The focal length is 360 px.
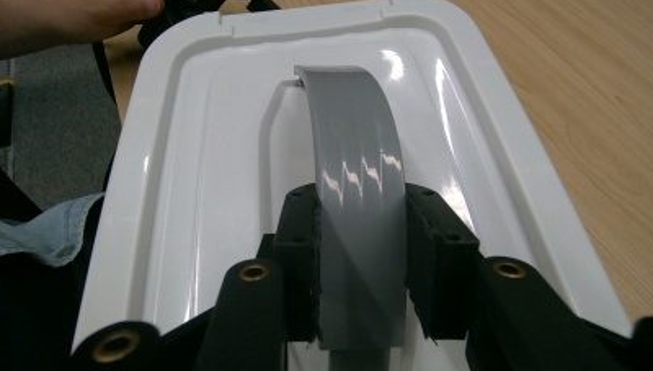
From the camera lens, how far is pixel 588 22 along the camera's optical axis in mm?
364

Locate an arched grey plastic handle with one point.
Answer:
[355,195]

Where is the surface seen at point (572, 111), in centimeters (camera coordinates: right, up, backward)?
(21.5, 6.4, -30.7)

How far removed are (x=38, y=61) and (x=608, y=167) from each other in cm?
169.4

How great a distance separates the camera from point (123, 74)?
35.7cm

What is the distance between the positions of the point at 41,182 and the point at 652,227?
1311 mm

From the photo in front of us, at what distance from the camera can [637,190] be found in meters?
0.267

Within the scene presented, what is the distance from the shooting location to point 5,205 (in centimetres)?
43.3

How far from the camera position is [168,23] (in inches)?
11.67

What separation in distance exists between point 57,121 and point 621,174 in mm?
1413

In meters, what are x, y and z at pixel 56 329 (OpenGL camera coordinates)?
(-0.187, -0.099, -0.244)

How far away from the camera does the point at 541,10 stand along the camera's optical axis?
37.7 cm

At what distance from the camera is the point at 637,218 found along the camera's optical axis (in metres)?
0.256

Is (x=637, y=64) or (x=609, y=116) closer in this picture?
(x=609, y=116)

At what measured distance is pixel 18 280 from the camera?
0.815 feet

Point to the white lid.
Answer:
[196,156]

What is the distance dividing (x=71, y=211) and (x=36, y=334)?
0.436ft

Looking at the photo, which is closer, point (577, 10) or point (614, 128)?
point (614, 128)

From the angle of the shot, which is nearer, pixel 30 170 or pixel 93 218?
pixel 93 218
